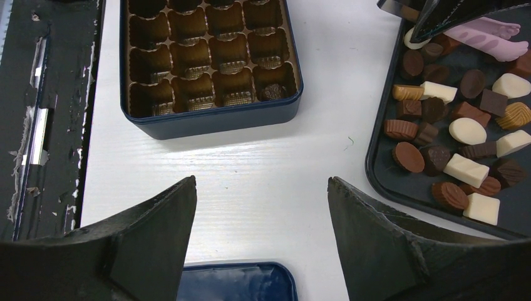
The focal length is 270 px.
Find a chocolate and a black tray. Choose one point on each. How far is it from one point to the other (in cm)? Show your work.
Chocolate: at (408, 159), depth ≈ 28.9 cm
Black tray: at (402, 186), depth ≈ 29.8 cm
Offset in the image plane ≈ 3.0 cm
Depth offset = 29.8 - 28.9 = 0.9 cm
Straight-line distance = sqrt(offset in the image plane^2 + depth offset^2) = sqrt(3.0^2 + 0.9^2) = 3.1 cm
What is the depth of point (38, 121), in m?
0.323
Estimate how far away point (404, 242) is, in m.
0.068
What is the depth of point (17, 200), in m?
0.298
